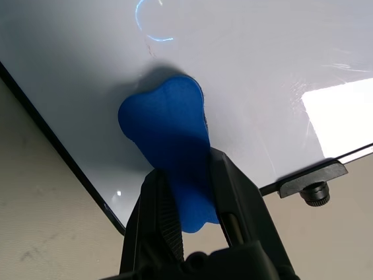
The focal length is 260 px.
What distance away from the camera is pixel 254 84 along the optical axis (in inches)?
5.20

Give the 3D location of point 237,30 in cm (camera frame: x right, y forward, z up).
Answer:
(2.3, 11.8, 4.9)

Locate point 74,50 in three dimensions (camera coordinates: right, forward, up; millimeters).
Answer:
(-52, 121, 42)

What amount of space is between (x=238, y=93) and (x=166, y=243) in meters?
0.081

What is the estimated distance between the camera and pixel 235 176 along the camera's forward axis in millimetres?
102

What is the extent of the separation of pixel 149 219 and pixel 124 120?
0.156ft

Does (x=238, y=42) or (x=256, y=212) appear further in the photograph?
(x=238, y=42)

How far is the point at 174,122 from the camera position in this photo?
0.389 feet

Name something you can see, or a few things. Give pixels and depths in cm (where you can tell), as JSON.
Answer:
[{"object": "small black knob", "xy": [316, 192]}, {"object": "curved blue pen stroke", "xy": [137, 9]}, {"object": "eraser", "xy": [171, 145], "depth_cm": 12.4}]

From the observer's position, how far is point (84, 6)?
0.111m

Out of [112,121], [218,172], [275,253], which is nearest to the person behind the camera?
[275,253]

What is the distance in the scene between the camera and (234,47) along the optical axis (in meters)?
0.122

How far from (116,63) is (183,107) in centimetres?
4.0

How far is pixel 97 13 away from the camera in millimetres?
113

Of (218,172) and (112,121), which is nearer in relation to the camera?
(218,172)

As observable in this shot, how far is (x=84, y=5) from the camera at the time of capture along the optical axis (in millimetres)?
111

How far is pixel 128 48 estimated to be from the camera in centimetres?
12.1

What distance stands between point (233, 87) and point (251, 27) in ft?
0.094
